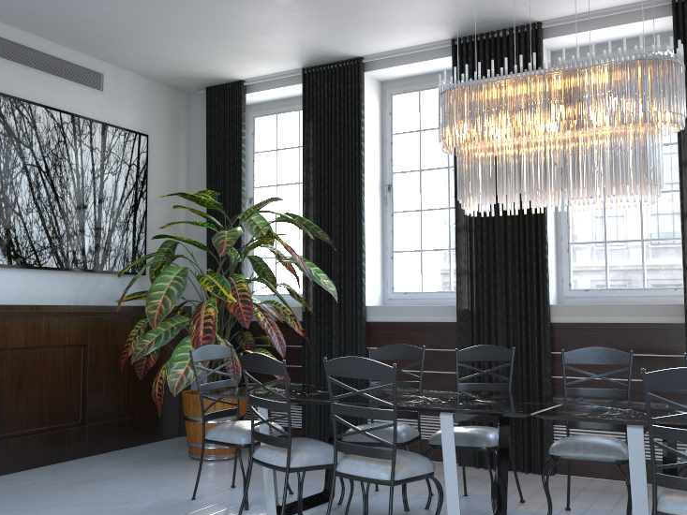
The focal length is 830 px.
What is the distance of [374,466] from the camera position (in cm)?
395

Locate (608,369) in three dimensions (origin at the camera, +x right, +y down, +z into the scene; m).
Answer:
(1.85, 0.78, 5.84)

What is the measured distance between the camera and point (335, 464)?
4071 millimetres

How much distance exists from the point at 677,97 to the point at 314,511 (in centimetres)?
300

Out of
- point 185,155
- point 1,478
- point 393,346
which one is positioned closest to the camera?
point 393,346

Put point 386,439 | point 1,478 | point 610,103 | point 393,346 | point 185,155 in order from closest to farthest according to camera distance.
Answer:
point 610,103 < point 386,439 < point 393,346 < point 1,478 < point 185,155

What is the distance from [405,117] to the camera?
7221 millimetres

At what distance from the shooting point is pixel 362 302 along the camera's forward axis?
6.84m

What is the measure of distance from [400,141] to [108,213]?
2.58m

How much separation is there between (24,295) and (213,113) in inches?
101

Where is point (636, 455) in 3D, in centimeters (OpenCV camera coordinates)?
(127, 86, 363)

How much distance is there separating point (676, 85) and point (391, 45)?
3.14 m

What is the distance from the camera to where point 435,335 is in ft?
21.5

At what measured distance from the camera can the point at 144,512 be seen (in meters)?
4.87

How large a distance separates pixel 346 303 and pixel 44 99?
290 centimetres

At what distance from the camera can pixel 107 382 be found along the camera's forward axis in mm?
6951

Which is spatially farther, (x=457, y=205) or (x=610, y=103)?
(x=457, y=205)

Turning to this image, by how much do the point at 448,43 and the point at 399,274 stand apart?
198 centimetres

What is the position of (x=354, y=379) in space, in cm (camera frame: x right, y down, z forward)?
(9, 100, 682)

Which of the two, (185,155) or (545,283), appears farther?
(185,155)

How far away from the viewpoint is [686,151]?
5.57m

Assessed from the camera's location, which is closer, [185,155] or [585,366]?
[585,366]

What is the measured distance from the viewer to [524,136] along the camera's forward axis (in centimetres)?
448
